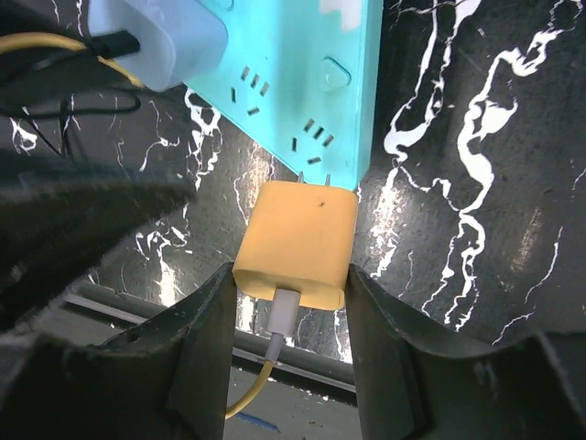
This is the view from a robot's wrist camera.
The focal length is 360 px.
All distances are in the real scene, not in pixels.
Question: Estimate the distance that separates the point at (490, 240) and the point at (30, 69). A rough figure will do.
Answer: Estimated: 10 in.

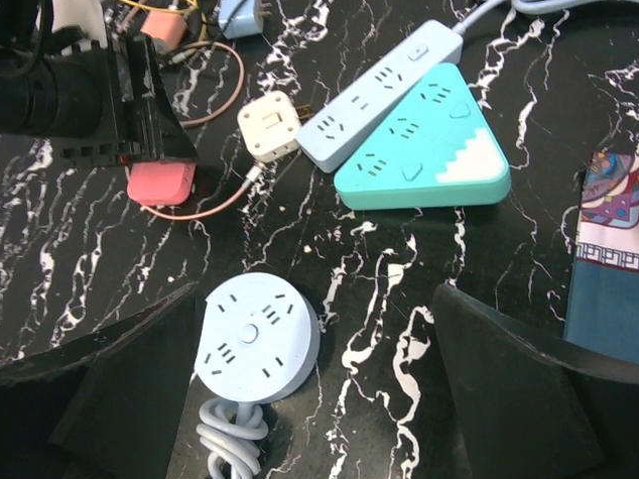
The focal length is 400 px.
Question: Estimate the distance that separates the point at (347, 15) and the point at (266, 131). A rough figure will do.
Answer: Estimated: 7 in.

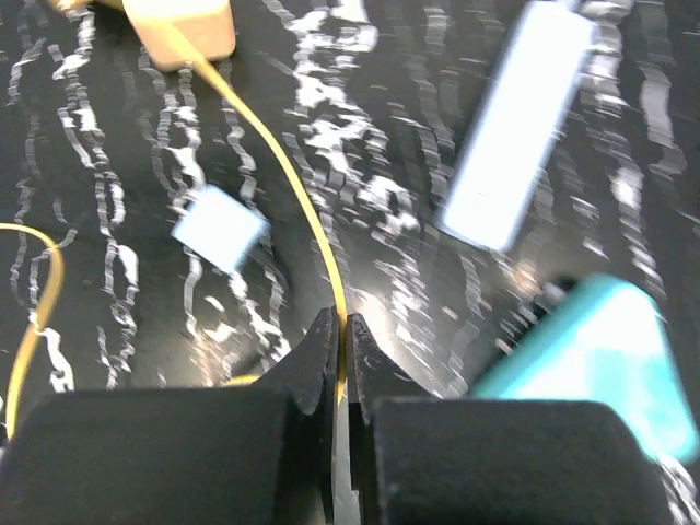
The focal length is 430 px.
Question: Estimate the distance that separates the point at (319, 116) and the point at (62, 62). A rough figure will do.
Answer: Estimated: 7 in.

